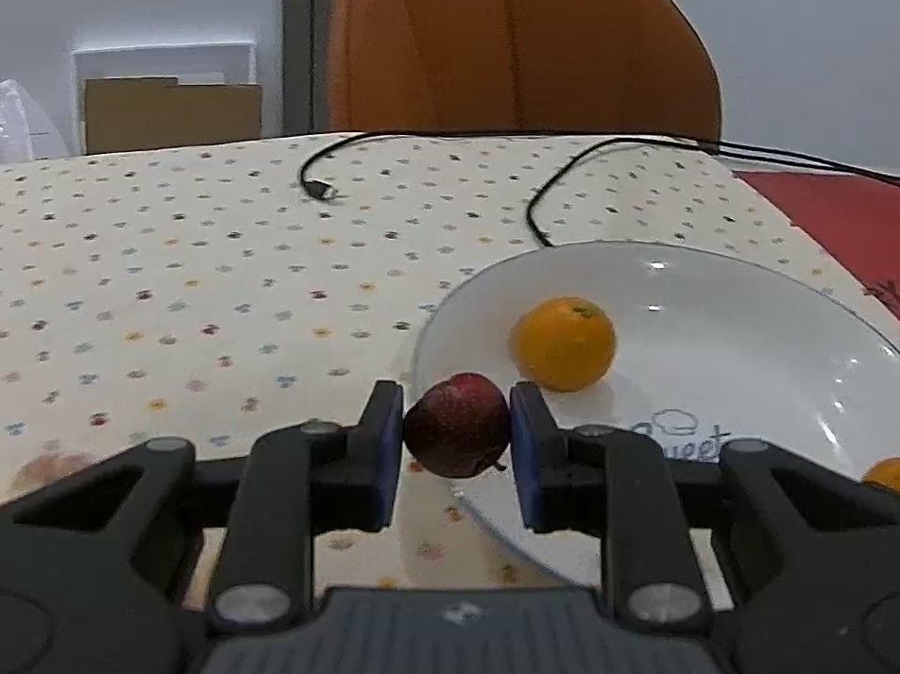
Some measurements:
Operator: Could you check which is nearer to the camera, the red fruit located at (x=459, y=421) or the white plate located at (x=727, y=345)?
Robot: Looks like the red fruit.
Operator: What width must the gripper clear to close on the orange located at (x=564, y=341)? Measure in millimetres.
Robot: Something like 41 mm.
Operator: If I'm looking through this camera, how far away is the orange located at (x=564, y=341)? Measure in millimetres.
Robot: 271 mm, roughly.
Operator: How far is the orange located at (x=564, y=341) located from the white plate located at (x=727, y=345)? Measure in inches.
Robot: Just about 3.5 in.
